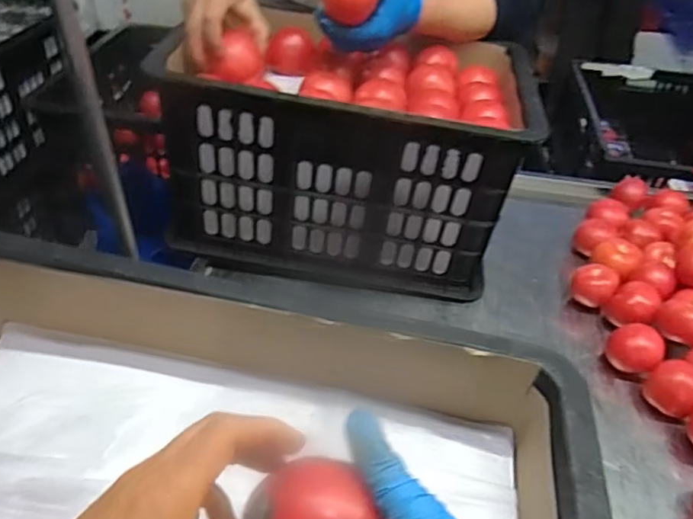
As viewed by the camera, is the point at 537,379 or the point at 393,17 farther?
the point at 393,17

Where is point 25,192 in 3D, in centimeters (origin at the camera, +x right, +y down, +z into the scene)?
(-70.9, -13.8, 128.0)

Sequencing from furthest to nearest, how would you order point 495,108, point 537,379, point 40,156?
point 40,156
point 495,108
point 537,379

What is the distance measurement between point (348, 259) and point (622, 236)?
43.5 centimetres

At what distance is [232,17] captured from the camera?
78.3 cm

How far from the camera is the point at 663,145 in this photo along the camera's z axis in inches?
67.84

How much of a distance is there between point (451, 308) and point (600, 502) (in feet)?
1.715

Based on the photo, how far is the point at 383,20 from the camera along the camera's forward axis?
0.780 m

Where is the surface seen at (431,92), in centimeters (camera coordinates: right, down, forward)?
(11.4, -21.8, 81.9)

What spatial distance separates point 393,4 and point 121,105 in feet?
2.911

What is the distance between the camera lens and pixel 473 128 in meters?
0.697

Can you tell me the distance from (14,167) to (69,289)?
2.954 feet

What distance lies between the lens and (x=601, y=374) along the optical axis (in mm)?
741

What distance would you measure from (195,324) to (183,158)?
320 millimetres

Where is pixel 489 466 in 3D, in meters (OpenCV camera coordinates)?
(0.110, 0.161, 0.425)

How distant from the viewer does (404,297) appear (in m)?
0.864

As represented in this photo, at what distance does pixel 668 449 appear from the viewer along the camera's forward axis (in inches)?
27.61

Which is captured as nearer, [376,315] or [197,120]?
[197,120]

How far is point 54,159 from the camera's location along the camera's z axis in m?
1.335

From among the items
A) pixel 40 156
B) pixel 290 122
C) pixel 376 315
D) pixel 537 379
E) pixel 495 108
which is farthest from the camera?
pixel 40 156

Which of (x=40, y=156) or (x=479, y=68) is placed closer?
(x=479, y=68)

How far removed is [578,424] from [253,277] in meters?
0.575

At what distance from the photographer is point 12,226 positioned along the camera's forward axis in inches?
49.70
